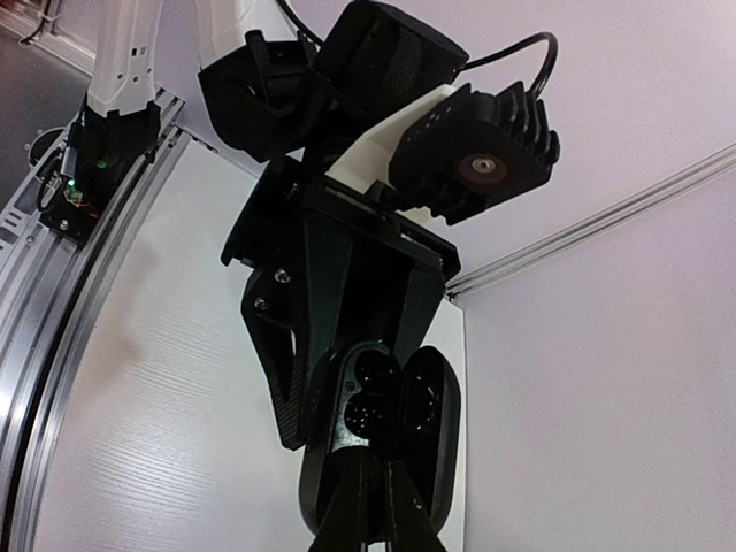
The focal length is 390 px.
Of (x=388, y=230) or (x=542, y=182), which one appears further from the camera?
(x=388, y=230)

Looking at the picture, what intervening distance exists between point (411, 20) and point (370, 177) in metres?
0.101

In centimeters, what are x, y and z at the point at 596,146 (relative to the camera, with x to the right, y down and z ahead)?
(39.9, -22.6, 58.5)

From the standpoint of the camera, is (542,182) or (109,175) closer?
(542,182)

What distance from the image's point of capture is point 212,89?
223 mm

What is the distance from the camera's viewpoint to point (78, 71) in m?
0.435

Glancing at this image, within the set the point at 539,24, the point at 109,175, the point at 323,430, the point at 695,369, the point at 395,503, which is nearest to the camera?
the point at 395,503

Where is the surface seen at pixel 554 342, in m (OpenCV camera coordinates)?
(0.363, 0.131, 0.703)

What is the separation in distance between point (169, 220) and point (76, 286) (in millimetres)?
164

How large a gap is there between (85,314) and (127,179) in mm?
200

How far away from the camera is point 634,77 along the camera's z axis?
18.15 inches

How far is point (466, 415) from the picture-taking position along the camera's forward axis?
785mm

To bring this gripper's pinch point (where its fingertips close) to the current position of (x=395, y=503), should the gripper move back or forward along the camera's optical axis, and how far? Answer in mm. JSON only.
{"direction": "back", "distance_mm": 23}

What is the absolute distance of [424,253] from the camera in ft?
0.555

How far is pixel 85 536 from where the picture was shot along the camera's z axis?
0.264m

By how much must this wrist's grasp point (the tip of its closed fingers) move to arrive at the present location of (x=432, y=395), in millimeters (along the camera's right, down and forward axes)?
(18, -17, 18)

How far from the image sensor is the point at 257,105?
214 millimetres

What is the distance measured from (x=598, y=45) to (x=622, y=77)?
7.4 cm

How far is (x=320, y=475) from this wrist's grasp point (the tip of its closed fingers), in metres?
0.016

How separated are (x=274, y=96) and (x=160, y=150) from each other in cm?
39.7

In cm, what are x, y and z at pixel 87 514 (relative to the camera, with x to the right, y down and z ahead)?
(-28.8, 24.5, 27.7)

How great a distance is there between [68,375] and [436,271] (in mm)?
401

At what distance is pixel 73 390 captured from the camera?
0.322 meters

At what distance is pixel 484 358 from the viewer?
2.680 feet

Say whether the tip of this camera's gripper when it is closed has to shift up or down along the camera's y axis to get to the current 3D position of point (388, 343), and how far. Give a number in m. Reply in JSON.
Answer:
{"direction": "up", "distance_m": 0.028}

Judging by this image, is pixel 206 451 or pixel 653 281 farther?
pixel 653 281

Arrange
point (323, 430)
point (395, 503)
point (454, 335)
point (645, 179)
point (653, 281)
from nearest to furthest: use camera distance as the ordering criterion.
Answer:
point (395, 503)
point (323, 430)
point (653, 281)
point (645, 179)
point (454, 335)
